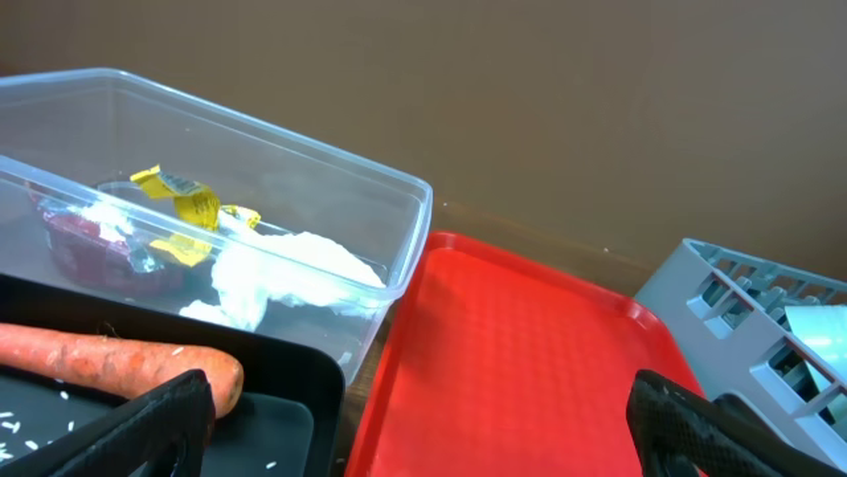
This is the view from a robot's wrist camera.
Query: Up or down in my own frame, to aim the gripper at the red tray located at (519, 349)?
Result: down
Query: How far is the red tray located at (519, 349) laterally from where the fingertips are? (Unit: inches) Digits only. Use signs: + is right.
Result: 3.4
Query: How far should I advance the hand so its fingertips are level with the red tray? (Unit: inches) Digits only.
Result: 9.4
